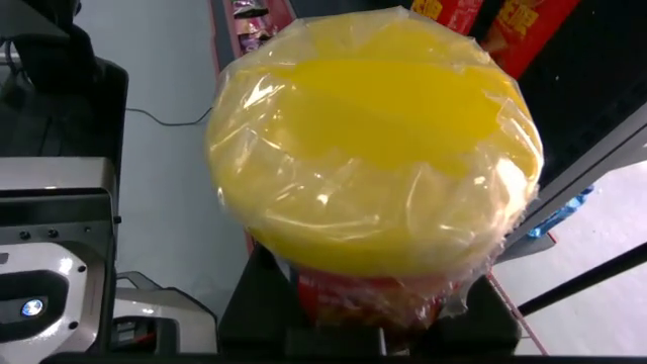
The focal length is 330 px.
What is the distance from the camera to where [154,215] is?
1279 mm

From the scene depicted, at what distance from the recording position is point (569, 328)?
1.379 metres

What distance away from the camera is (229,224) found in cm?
128.7

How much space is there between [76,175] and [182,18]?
1.988 metres

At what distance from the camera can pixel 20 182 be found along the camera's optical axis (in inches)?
14.52

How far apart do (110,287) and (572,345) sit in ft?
5.500

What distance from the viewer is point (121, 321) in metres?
0.849

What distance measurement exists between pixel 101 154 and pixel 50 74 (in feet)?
0.404

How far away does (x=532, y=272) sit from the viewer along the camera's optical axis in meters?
1.570

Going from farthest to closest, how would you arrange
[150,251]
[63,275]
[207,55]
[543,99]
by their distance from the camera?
1. [207,55]
2. [150,251]
3. [543,99]
4. [63,275]

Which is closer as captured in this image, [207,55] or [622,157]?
[622,157]

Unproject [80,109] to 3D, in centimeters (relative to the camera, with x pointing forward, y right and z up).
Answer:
(44.4, -32.8, 9.9)

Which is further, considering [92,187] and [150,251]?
[150,251]

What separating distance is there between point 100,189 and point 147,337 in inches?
25.19

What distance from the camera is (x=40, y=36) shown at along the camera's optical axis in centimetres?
39.1

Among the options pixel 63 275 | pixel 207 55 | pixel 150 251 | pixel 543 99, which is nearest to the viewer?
pixel 63 275

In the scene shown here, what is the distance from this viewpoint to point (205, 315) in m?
0.875

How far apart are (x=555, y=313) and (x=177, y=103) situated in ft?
6.426

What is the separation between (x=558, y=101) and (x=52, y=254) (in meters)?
0.628

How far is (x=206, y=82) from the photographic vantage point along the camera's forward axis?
1.707 meters

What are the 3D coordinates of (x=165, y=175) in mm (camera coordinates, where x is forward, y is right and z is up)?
(1391, -665, 32)

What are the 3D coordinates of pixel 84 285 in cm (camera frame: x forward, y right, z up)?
(34.0, -24.7, -10.6)

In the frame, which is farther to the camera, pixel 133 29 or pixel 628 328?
pixel 133 29
